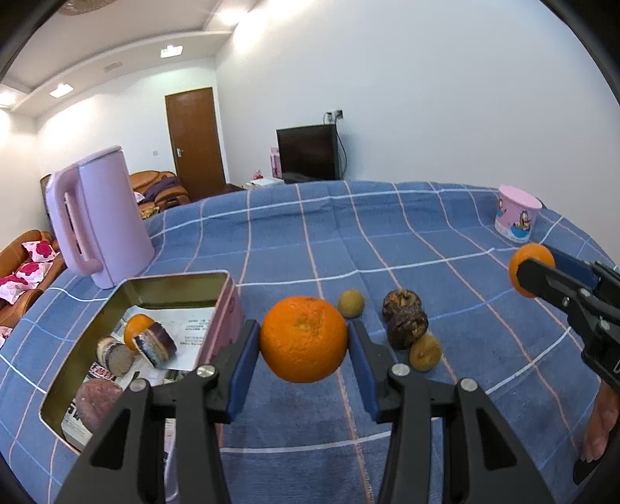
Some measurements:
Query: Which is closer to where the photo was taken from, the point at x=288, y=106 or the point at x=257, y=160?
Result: The point at x=288, y=106
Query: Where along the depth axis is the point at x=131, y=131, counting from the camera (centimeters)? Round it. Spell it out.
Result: Two hundred sixty-eight centimetres
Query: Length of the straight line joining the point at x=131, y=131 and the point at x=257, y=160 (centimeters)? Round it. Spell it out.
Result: Two hundred thirty-eight centimetres
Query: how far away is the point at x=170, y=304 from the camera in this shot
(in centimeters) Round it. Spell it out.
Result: Twenty-four centimetres
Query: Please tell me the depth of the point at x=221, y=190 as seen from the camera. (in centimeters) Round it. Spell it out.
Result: Four hundred sixteen centimetres
